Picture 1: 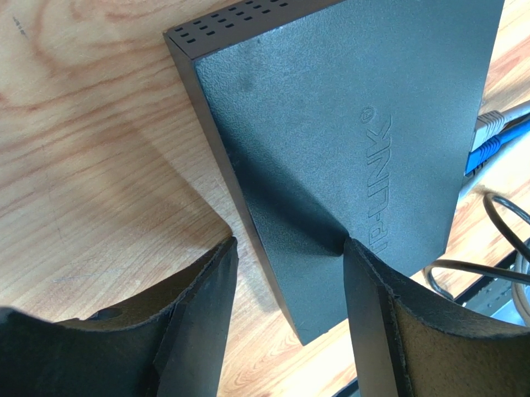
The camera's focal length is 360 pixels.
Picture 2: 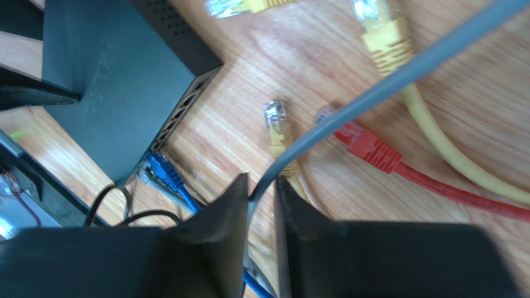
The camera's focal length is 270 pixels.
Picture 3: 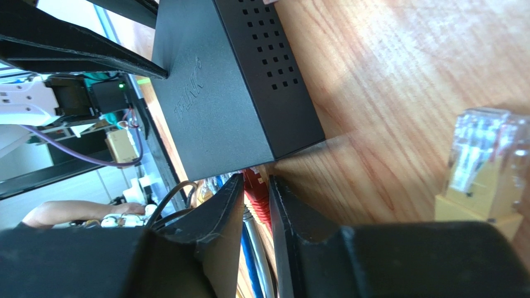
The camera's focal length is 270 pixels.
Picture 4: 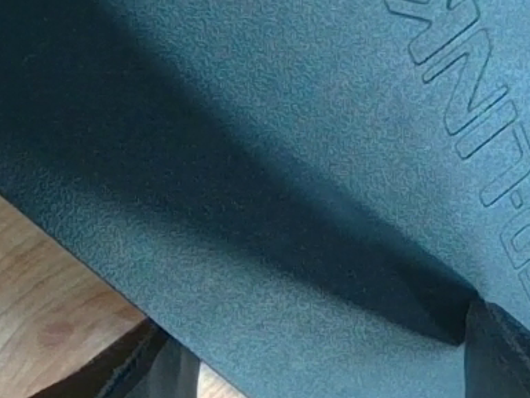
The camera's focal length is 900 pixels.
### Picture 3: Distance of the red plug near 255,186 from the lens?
about 150mm

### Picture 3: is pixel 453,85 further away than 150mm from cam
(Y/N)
N

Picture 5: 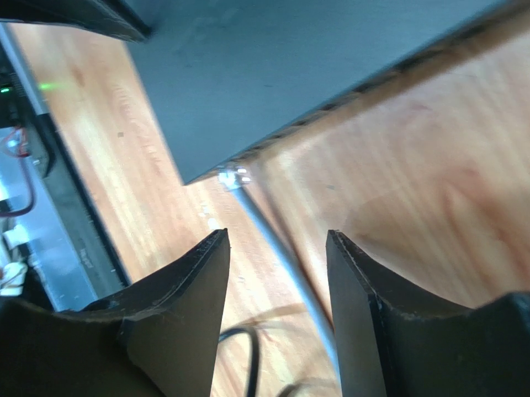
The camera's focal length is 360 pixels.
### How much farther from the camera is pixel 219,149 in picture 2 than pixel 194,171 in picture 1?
63mm

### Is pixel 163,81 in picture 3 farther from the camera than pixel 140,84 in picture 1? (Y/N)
Y

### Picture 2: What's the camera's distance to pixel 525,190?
about 110mm

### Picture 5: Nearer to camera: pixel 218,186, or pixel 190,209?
pixel 218,186

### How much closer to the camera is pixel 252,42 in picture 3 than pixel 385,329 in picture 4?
36mm

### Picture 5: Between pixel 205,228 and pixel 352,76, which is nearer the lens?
pixel 352,76

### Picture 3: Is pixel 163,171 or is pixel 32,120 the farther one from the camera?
pixel 163,171

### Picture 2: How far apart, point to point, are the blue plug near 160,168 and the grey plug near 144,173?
about 25mm

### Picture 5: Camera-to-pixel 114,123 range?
about 294mm

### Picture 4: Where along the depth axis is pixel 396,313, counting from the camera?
about 135mm

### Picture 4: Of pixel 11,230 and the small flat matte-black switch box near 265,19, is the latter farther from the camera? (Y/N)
N

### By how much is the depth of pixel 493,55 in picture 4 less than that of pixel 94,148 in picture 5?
234mm

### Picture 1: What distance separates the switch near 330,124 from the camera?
about 106mm

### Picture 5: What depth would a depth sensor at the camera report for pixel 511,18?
about 91mm

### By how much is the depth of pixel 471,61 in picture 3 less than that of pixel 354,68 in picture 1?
40mm

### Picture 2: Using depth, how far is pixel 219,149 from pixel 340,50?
about 104mm

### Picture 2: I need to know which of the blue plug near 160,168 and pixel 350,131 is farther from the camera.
the blue plug near 160,168

